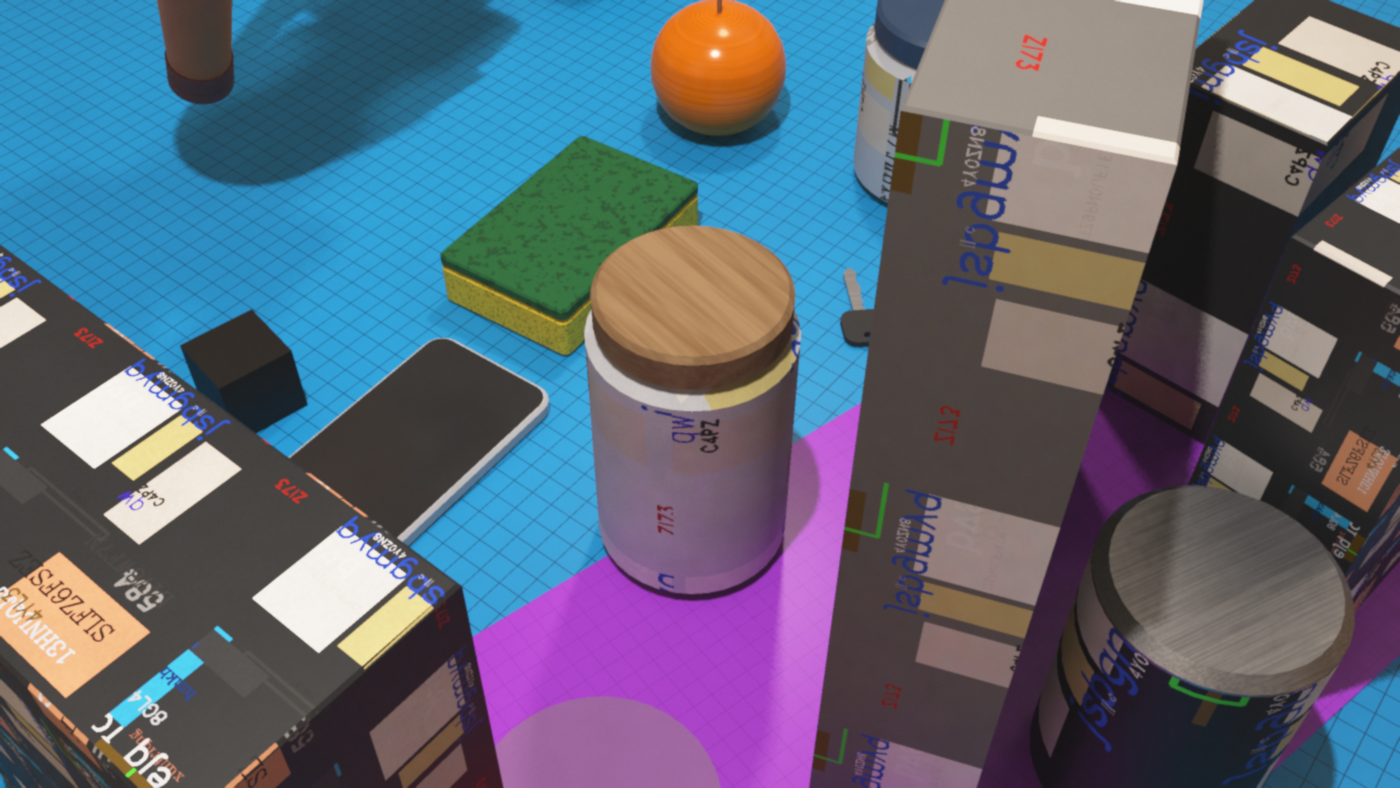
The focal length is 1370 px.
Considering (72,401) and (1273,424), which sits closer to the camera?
(72,401)

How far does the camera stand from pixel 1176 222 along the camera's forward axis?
52.4 cm

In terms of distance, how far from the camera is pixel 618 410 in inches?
17.94

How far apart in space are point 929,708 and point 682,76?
1.253 ft

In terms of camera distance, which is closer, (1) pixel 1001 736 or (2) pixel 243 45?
(1) pixel 1001 736

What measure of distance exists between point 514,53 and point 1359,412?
1.720ft

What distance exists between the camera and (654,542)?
1.631ft

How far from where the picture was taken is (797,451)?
57.3 cm

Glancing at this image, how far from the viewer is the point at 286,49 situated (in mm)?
779

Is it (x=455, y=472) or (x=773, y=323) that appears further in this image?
(x=455, y=472)

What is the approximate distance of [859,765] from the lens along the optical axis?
44.2 cm

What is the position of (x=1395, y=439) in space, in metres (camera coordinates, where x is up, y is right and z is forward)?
(-0.013, 0.196, 0.386)

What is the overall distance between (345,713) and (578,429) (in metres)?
0.347

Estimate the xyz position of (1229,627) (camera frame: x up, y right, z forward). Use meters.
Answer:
(-0.065, 0.148, 0.384)

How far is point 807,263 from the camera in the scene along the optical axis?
656mm

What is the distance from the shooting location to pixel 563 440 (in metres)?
0.578

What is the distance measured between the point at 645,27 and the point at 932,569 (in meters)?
0.517
